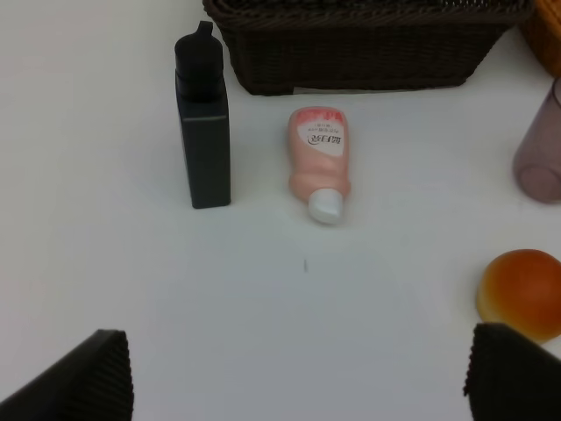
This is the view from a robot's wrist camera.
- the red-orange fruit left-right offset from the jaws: 159 millimetres to the right
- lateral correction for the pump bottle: left
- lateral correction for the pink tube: 29 millimetres to the right
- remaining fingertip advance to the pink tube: 324 millimetres
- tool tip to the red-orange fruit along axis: 216 millimetres
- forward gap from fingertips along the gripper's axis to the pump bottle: 265 millimetres
